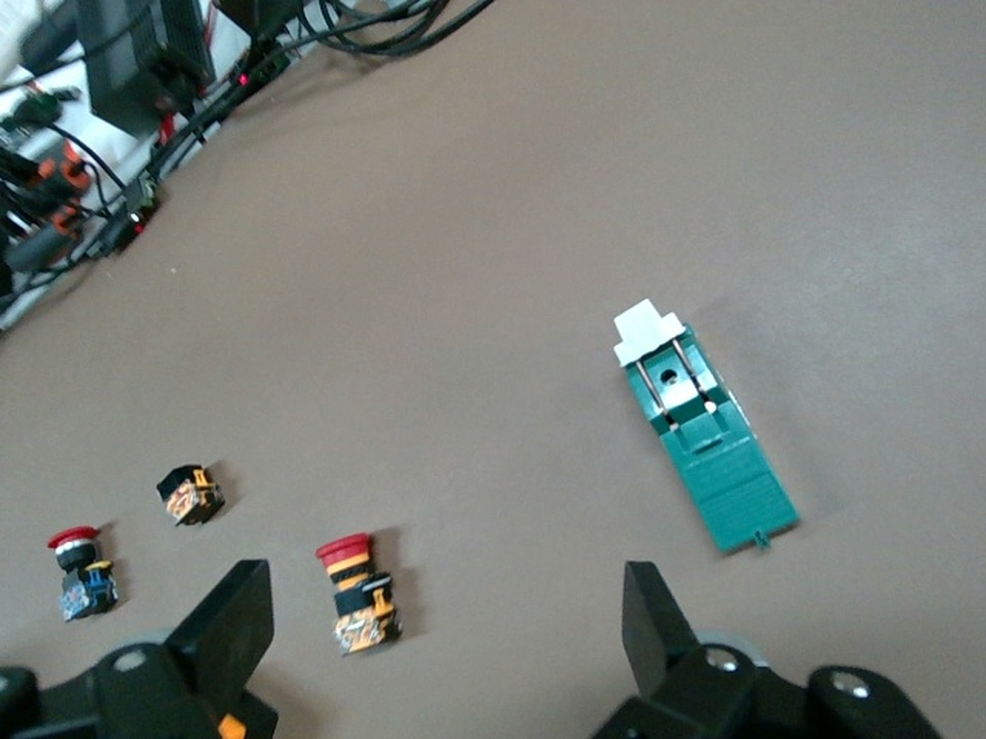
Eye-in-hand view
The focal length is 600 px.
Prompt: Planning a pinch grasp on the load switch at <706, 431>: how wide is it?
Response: 1.7 inches

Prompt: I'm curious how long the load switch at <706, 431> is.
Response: 5.5 inches

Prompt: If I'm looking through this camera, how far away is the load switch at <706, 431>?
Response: 12.3 inches

